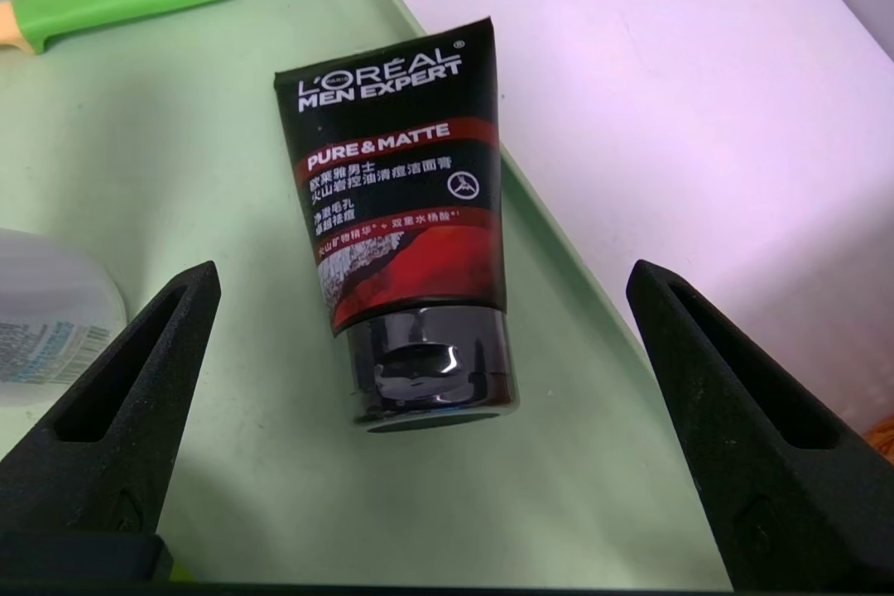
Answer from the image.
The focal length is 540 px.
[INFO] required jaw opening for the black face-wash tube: 54 mm
